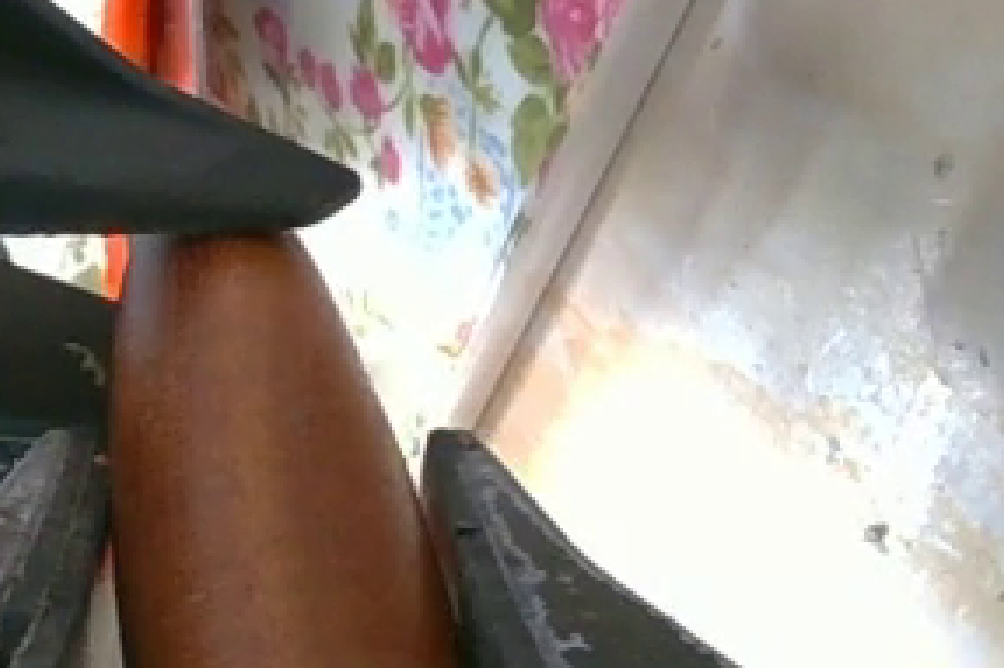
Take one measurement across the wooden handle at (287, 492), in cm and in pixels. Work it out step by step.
Real size ≈ 2.4 cm
Edge pixels: (112, 521), (406, 474)
Size in the image = √((406 − 112)² + (521 − 474)²) = 298 px
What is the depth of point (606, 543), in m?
0.189
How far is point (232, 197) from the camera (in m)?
0.151
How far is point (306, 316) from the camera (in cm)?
13.9
